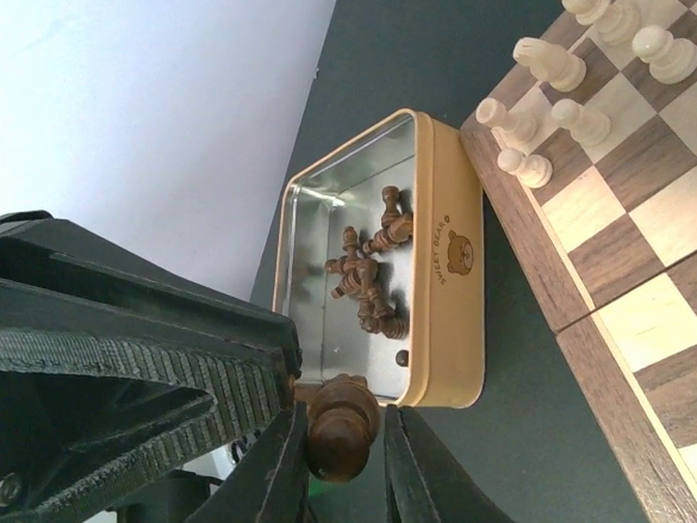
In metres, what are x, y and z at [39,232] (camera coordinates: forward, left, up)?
(0.117, 0.080, 0.007)

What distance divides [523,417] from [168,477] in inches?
11.12

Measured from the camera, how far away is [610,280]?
0.201 metres

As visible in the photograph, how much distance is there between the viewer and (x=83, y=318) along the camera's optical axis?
0.091 m

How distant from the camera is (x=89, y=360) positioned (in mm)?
90

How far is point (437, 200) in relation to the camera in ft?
0.912

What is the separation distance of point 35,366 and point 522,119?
23.5 cm

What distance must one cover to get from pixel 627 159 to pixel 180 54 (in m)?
0.511

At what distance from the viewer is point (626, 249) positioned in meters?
0.198

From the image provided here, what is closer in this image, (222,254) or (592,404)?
(592,404)

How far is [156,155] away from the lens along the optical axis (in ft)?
1.871

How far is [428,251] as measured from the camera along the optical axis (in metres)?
0.267

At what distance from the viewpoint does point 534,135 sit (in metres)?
0.246

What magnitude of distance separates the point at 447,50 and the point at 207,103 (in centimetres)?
33.7

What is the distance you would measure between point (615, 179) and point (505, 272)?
0.087m

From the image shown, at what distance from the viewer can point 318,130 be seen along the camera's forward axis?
52.0 centimetres

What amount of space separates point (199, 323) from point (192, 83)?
0.532 m

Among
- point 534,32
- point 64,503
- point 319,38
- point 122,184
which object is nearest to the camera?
point 64,503

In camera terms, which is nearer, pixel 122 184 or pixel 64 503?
pixel 64 503

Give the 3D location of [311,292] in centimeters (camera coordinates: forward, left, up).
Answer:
(44.0, 3.5, -2.9)

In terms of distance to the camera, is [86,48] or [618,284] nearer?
[618,284]

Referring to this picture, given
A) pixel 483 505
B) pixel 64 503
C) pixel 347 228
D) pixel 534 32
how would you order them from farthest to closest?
pixel 347 228 > pixel 534 32 > pixel 64 503 > pixel 483 505

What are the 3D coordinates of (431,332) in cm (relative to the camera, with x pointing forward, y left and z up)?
(26.0, -4.6, -4.0)
